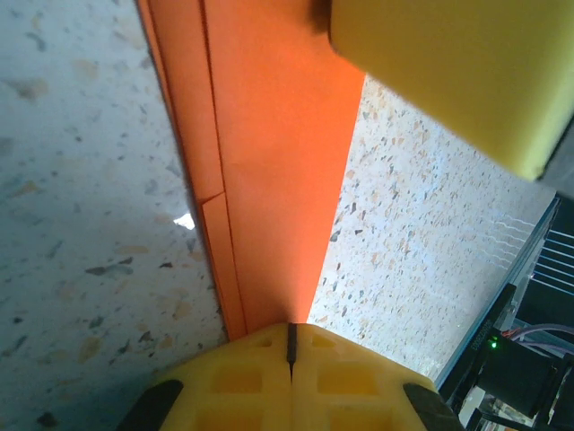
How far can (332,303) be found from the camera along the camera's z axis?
11.0 cm

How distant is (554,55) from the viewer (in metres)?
0.04

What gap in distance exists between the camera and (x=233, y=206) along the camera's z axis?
6.4 centimetres

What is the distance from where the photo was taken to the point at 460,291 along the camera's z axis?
244 mm

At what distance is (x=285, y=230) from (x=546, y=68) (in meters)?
0.05

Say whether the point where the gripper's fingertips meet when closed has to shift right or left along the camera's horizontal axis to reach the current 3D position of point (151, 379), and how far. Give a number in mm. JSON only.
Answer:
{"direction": "left", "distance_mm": 27}

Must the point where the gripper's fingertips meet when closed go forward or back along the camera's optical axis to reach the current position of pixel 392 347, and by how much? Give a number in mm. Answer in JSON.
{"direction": "forward", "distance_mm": 80}

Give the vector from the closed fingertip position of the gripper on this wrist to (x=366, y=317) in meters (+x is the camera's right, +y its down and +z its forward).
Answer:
(0.029, 0.005, 0.041)

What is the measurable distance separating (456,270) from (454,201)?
72mm

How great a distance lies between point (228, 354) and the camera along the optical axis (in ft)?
0.24

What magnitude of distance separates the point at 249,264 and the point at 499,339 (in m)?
0.40

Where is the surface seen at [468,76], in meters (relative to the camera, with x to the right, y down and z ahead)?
(0.024, -0.018, 0.045)

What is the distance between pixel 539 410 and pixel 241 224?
1.336ft

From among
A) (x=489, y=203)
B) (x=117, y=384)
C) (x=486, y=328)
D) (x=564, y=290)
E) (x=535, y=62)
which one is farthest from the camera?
(x=564, y=290)

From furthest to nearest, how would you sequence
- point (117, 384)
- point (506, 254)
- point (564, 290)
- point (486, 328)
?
point (564, 290) > point (486, 328) > point (506, 254) > point (117, 384)

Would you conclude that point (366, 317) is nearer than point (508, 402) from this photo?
Yes

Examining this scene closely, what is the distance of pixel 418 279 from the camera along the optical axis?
0.17 metres

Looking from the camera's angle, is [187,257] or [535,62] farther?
[187,257]

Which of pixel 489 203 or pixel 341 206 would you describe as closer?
pixel 341 206

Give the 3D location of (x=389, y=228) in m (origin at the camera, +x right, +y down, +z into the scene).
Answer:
(0.036, 0.005, 0.122)

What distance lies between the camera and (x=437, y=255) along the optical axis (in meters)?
0.17

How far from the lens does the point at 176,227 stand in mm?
59

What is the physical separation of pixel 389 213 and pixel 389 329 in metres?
0.07

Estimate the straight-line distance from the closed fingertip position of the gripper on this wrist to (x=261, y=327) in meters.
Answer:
0.01

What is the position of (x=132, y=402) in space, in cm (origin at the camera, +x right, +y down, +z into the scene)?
(-2.9, 3.5, 6.5)

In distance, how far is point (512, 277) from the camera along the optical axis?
0.45 meters

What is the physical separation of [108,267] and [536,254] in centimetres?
67.8
